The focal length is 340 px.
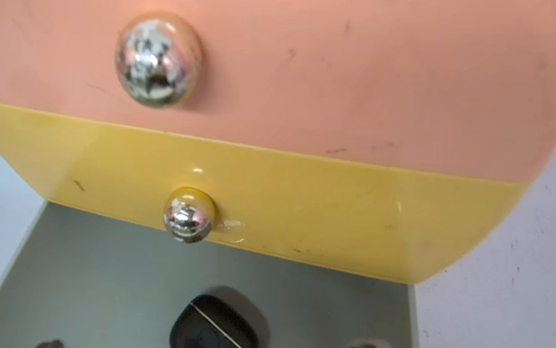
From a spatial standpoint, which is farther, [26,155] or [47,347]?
[26,155]

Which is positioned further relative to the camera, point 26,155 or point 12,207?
point 12,207

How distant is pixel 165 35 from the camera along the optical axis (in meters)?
0.080

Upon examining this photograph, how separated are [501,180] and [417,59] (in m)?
0.050

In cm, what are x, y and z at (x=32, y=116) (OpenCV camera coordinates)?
(-10.2, -2.3, 12.3)

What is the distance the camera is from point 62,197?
0.176m

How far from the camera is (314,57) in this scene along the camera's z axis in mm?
91

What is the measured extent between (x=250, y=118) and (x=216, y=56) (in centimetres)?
2.2

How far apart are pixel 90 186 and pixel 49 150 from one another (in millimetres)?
26

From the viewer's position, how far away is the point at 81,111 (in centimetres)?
11.6

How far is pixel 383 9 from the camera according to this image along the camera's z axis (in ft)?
0.268

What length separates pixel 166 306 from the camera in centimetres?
23.9

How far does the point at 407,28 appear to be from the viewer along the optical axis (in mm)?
84

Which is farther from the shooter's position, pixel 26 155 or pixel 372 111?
pixel 26 155

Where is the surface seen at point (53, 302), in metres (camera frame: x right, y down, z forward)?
(-0.141, 0.076, 0.188)

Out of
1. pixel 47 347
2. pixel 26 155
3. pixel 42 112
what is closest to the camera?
pixel 47 347

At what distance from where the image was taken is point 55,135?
130mm

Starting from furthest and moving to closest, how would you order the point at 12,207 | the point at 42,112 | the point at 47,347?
the point at 12,207 → the point at 42,112 → the point at 47,347

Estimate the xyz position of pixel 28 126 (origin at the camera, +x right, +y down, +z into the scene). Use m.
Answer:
(-0.108, -0.019, 0.128)

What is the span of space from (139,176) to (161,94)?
2.71 inches

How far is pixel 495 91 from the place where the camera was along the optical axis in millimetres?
94

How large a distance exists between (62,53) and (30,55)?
0.047 feet

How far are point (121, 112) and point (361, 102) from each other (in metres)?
0.080
